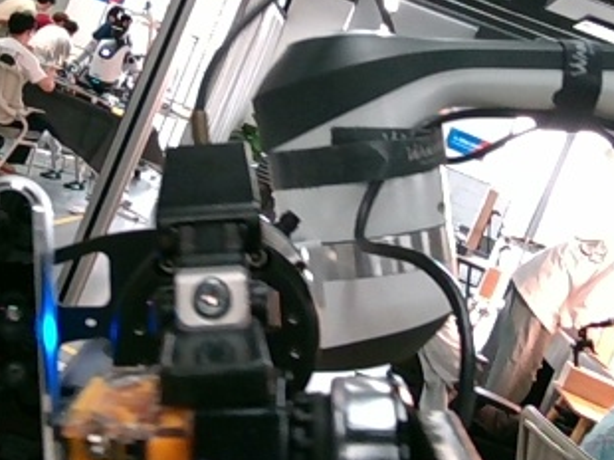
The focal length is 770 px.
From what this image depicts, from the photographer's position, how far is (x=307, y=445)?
6.07 inches

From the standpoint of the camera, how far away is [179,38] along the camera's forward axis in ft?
3.914

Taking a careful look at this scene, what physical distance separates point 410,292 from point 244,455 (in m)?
0.262

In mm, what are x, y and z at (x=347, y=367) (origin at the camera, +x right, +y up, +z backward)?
(20, -70, -412)

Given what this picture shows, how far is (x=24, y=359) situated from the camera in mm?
188

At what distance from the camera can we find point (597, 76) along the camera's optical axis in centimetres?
39.4

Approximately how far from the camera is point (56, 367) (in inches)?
7.69

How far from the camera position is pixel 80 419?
15.5cm

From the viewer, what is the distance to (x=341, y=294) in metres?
0.401

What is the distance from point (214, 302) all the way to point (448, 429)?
0.061 meters

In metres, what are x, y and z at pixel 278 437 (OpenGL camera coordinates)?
(-0.006, -0.039, -0.152)

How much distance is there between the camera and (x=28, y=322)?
18.9 centimetres

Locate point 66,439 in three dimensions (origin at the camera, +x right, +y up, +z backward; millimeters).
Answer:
(-47, -41, -153)

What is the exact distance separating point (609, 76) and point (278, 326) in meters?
0.259

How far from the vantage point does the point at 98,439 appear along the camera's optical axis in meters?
0.150

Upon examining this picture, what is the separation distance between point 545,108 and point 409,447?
29.1 cm
